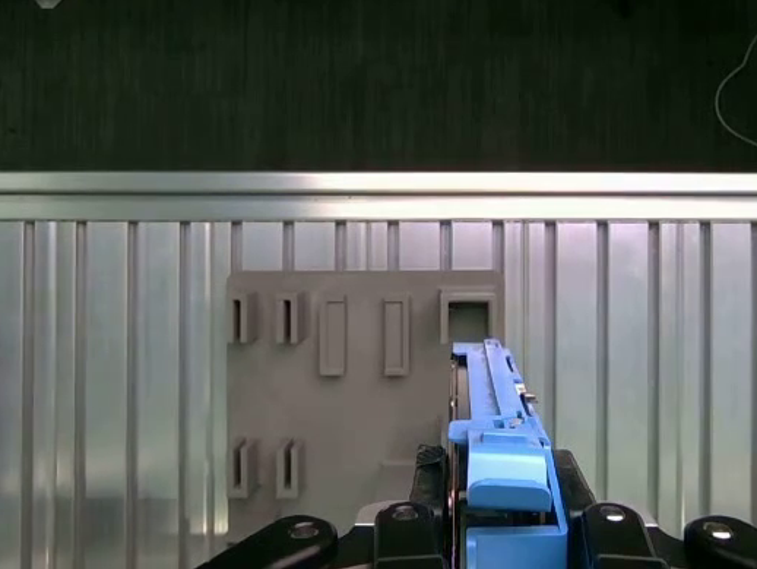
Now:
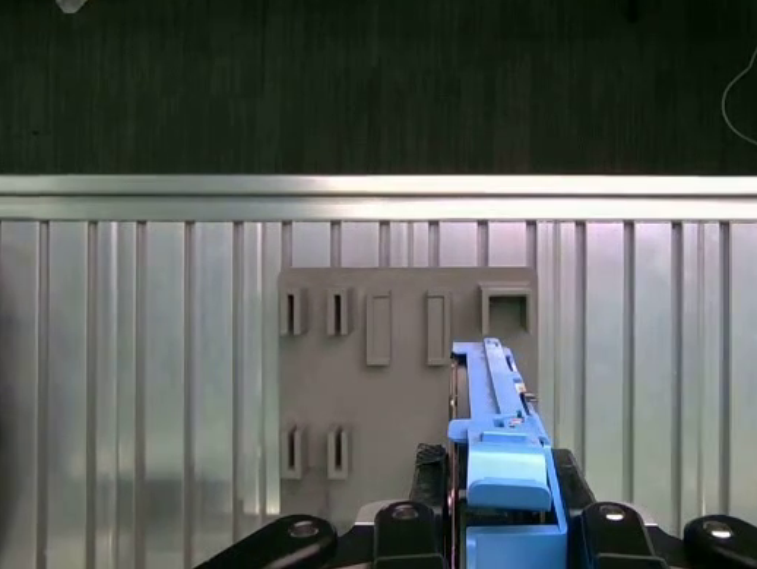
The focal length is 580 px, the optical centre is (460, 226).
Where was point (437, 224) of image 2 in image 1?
[397, 224]
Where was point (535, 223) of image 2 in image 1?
[502, 223]
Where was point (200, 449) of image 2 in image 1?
[144, 465]
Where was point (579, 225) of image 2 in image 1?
[549, 226]
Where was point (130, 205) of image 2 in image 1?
[70, 204]
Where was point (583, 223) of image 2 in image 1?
[554, 223]
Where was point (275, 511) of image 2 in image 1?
[223, 531]
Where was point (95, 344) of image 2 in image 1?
[32, 352]
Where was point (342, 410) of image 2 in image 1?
[294, 423]
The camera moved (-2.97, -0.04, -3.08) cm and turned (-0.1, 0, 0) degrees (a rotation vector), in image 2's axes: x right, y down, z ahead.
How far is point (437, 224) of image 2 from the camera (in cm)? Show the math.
Same point in image 1: (397, 224)
Lens distortion: small
Without the rotation = (397, 224) rotated by (0.1, 0, 0) degrees = (397, 223)
Disparity in x = 397 − 437 = -40 px
Pixels from centre = 397 − 460 = -63 px
Depth = (focal length × move right − pixels from centre × move ahead) ÷ disparity = (580 × (-2.97) − (-63) × (-3.08)) ÷ (-40) = (-1722.6 − 194.04) ÷ (-40) = -1916.64 ÷ (-40) = 47.9 cm
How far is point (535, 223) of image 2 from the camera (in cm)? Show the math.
Same point in image 1: (502, 223)
Lens distortion: small
Without the rotation = (502, 223) rotated by (0.1, 0, 0) degrees = (502, 222)
Disparity in x = 502 − 535 = -33 px
Pixels from centre = 502 − 460 = 42 px
Depth = (focal length × move right − pixels from centre × move ahead) ÷ disparity = (580 × (-2.97) − 42 × (-3.08)) ÷ (-33) = (-1722.6 − (-129.36)) ÷ (-33) = -1593.24 ÷ (-33) = 48.3 cm
